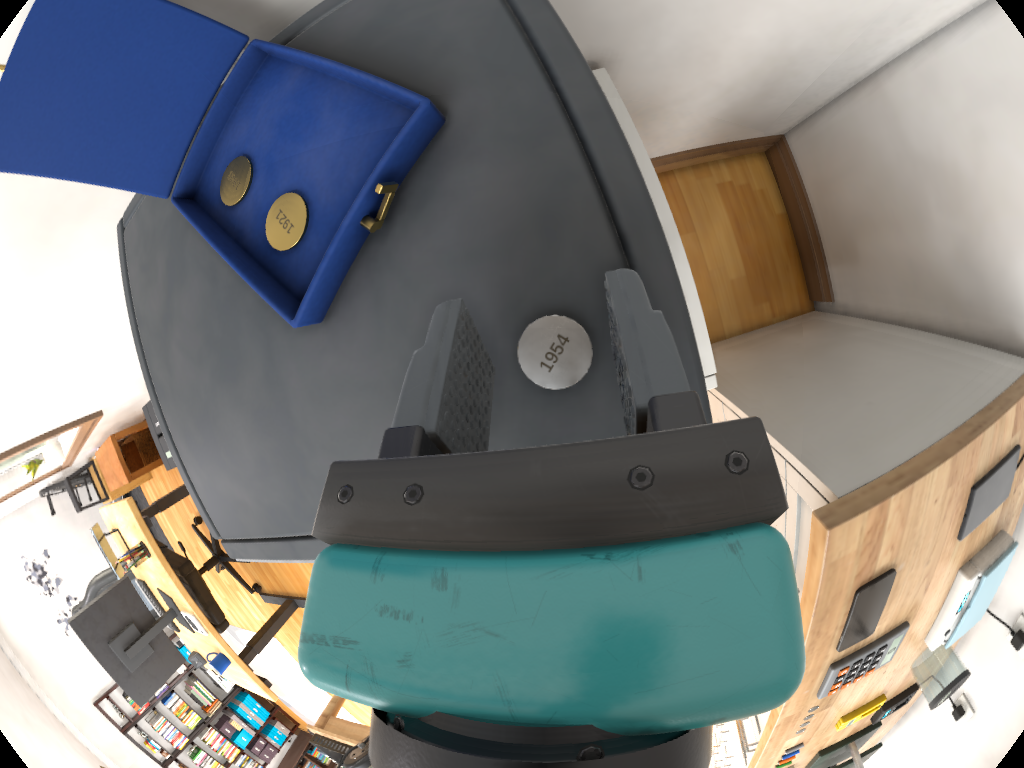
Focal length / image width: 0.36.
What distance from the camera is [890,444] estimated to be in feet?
0.99

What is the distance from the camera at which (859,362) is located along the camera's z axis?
0.53 meters

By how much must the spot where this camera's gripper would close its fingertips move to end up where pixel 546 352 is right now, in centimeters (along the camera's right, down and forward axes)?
(0.3, 0.7, 2.7)

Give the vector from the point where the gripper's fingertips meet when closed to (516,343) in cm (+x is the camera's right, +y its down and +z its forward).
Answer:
(-0.9, 0.3, 3.1)

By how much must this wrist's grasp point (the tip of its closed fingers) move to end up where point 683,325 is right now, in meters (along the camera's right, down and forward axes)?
(0.062, -0.004, 0.016)

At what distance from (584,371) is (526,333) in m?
0.03

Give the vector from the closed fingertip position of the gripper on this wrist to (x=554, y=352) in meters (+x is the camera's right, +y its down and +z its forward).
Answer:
(0.007, 0.007, 0.027)

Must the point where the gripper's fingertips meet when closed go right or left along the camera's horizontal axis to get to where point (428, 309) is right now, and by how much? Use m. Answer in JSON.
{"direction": "left", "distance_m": 0.049}

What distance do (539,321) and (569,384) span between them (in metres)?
0.03

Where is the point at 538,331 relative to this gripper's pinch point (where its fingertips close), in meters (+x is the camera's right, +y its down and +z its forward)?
(0.000, -0.002, 0.026)

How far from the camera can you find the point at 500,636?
0.05 meters

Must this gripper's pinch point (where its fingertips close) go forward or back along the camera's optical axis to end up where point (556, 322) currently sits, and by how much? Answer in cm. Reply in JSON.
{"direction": "forward", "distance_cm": 2.3}

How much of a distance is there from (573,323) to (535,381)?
1.18 inches

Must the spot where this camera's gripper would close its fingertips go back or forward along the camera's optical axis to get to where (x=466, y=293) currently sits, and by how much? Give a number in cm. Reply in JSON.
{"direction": "forward", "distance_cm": 2.9}

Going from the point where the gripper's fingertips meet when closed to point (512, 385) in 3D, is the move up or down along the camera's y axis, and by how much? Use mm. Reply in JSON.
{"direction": "down", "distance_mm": 21}

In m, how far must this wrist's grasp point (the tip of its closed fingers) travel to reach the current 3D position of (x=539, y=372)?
0.03

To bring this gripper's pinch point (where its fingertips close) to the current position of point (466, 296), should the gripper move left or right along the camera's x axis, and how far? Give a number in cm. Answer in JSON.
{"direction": "left", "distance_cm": 3.1}

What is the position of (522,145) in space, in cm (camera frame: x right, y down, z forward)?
(0.5, -10.3, 13.8)

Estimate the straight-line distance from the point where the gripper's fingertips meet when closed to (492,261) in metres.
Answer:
0.04

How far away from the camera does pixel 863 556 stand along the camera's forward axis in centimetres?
26.0
